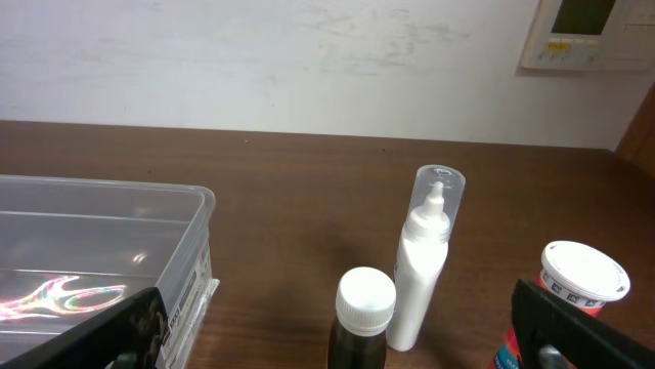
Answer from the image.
<question>For the next grasp on the dark bottle seen at (364, 318), shift left or shift right?
A) right
B) left</question>
<answer>A</answer>
<question>Report fingertip-to-spray bottle seen at (425, 255) range.
A) 9.4 centimetres
B) 13.3 centimetres
C) 6.6 centimetres
D) 4.7 centimetres</question>
<answer>B</answer>
<question>Along the approach direction, how far is the dark bottle seen at (364, 318) past the fingertips?
A) 4.5 centimetres
B) 2.4 centimetres</question>
<answer>A</answer>
<question>in the cam frame, jaws up or down toward the dark bottle seen at (364, 318)
A) down
B) up</question>
<answer>A</answer>
